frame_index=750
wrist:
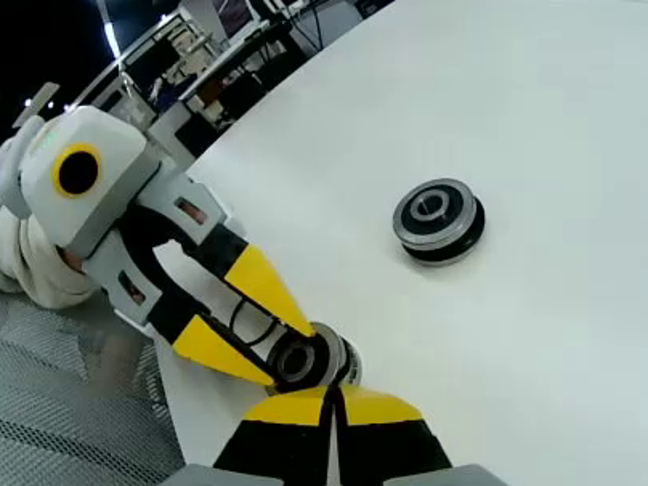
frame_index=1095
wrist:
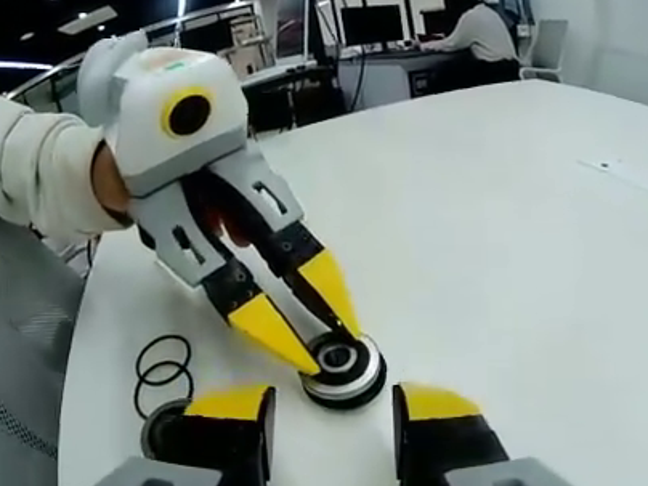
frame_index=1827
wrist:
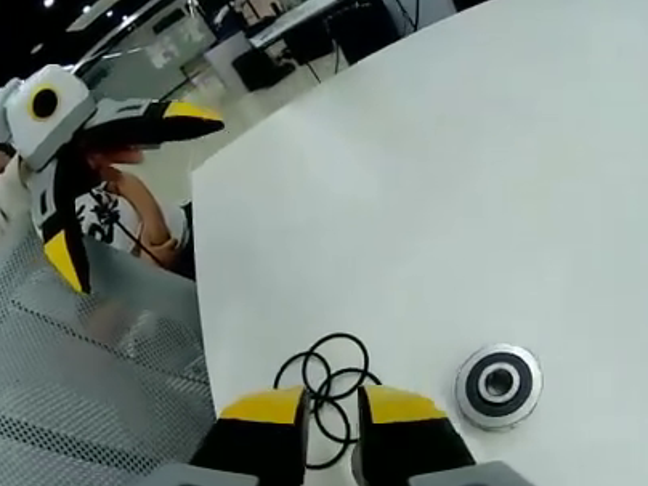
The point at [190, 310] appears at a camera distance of 30.2 cm.
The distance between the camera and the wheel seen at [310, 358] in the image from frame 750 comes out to 13.4 cm.
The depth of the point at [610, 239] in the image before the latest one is 20.4 cm.
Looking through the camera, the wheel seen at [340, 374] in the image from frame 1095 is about 15.0 cm away.
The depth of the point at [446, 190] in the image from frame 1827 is 24.6 cm.
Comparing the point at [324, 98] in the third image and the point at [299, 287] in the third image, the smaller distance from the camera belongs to the point at [299, 287] in the third image.
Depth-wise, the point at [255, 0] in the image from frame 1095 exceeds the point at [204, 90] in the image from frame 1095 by 443.2 cm.
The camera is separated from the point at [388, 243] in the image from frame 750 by 18.1 cm.
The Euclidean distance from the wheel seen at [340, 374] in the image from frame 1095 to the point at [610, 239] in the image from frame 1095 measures 24.0 cm.
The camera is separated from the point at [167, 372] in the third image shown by 24.3 cm.
